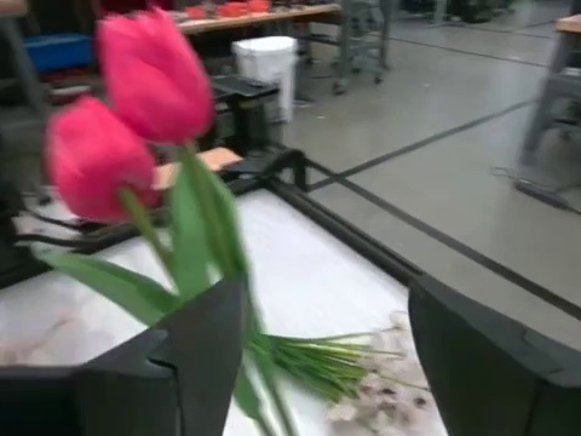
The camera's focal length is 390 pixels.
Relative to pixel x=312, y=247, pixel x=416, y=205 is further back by 1.6 m.
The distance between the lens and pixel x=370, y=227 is 1.9 m.
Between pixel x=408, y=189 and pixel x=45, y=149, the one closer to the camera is pixel x=408, y=189.
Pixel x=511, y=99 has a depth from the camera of 3.4 m.
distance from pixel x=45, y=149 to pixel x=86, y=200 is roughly 3.1 m
